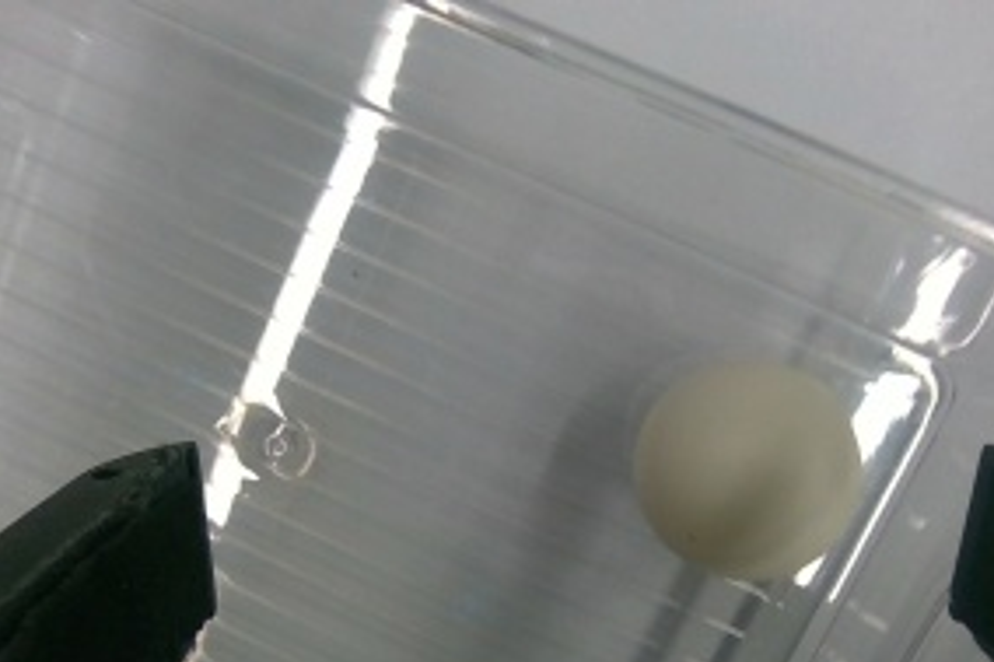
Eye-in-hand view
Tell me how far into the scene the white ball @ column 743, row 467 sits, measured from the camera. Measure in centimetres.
16.0 cm
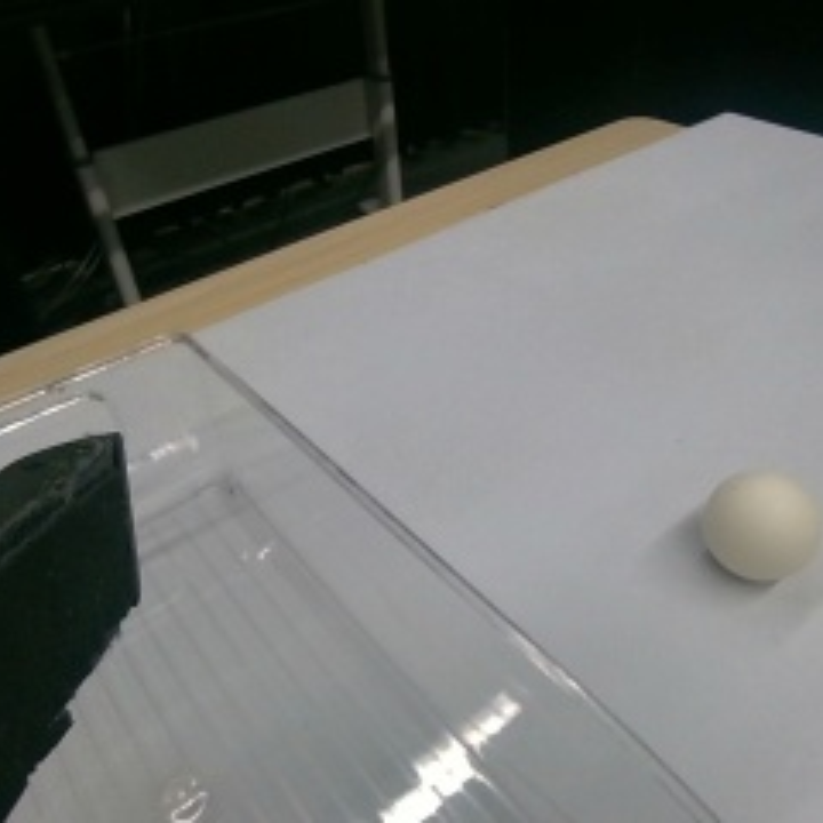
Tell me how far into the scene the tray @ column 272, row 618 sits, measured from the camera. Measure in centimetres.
28.2 cm
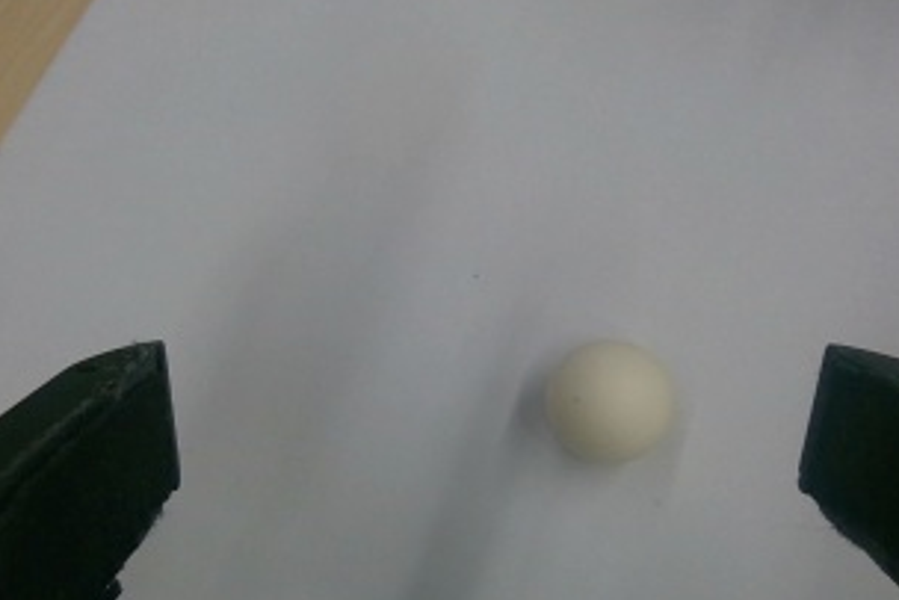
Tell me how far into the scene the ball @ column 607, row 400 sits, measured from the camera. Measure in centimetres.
19.6 cm
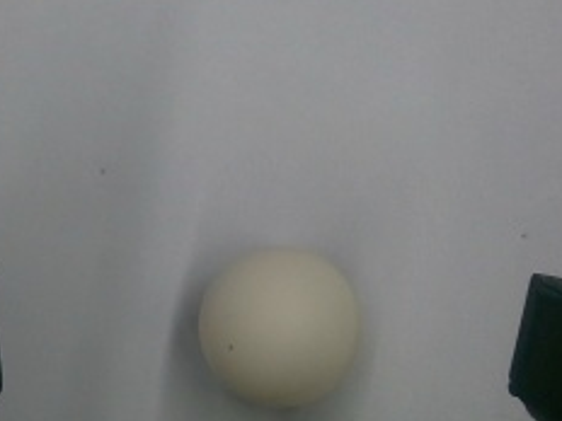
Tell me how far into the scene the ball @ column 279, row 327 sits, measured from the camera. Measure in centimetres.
11.9 cm
